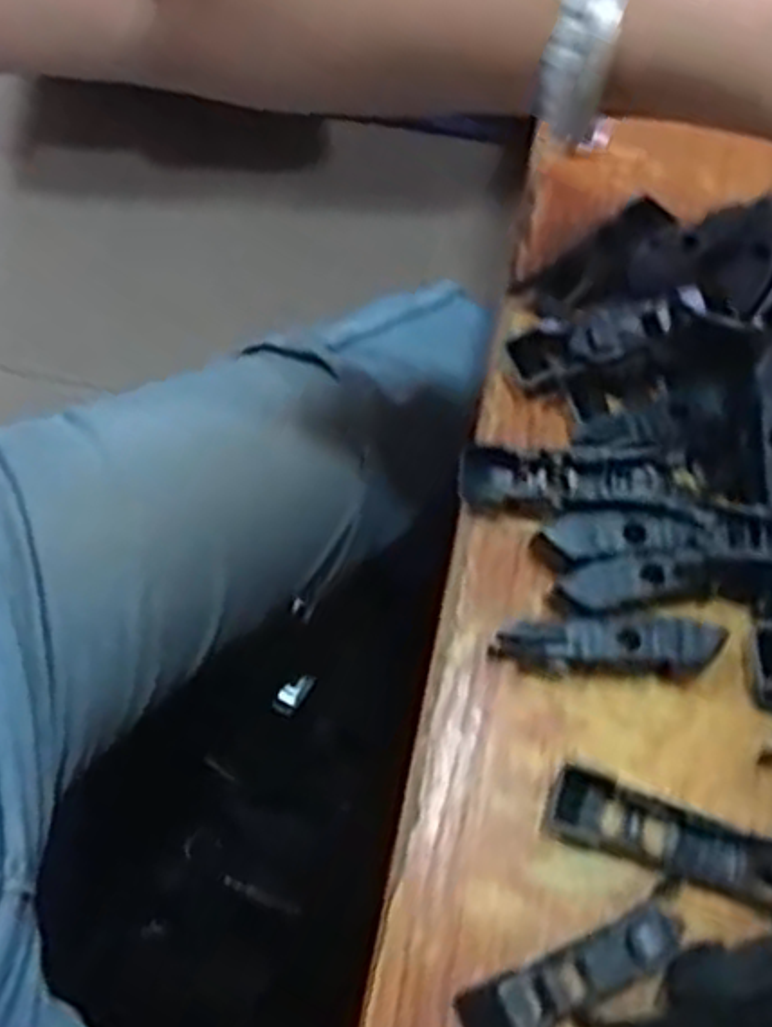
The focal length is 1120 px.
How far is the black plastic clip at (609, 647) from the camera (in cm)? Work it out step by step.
Opposite edges: (491, 639), (723, 647)
True size ≈ 6.9 cm
Apparent size = √((723 - 491)² + (647 - 639)²) = 232 px
Depth = focal length × true size / apparent size = 1120 × 6.9 / 232 = 33.3 cm
